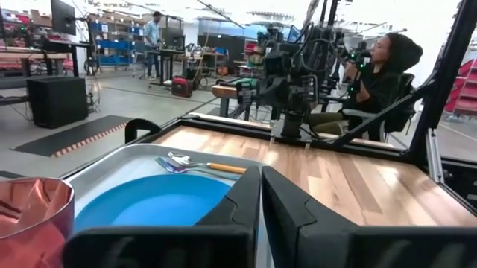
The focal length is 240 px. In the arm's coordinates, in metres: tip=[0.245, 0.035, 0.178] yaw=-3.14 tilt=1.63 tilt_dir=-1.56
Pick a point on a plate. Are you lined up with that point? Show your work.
Plate: at (168, 199)
Where the gripper would land if lowered vertically: below the picture
Error right in the picture ≈ -0.117 m
Error up in the picture ≈ 0.263 m
Picture right, in the arm's axes = (cos(yaw), sin(yaw)) = (cos(-3.14), sin(-3.14)) = (-1.000, -0.002)
Picture up, in the arm's axes = (-sin(yaw), cos(yaw)) = (0.002, -1.000)
Move = error right × picture right + error up × picture up = -0.117 × (-1.000, -0.002) + 0.263 × (0.002, -1.000) = (0.118, -0.263) m
New position = tip + move = (0.245, 0.035) + (0.118, -0.263) = (0.363, -0.228) m
Length of the move = √(0.118² + (-0.263)²) = 0.288 m
Lined up (within 0.02 m)? 0.288 ≥ 0.02, so no
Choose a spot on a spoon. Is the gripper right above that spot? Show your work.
Spoon: at (181, 158)
Where the gripper would land if lowered vertically: below the picture
Error right in the picture ≈ -0.126 m
Error up in the picture ≈ 0.397 m
Picture right, in the arm's axes = (cos(yaw), sin(yaw)) = (cos(-3.14), sin(-3.14)) = (-1.000, -0.002)
Picture up, in the arm's axes = (-sin(yaw), cos(yaw)) = (0.002, -1.000)
Move = error right × picture right + error up × picture up = -0.126 × (-1.000, -0.002) + 0.397 × (0.002, -1.000) = (0.127, -0.397) m
New position = tip + move = (0.245, 0.035) + (0.127, -0.397) = (0.372, -0.362) m
Length of the move = √(0.127² + (-0.397)²) = 0.417 m
Lined up (within 0.02 m)? 0.417 ≥ 0.02, so no
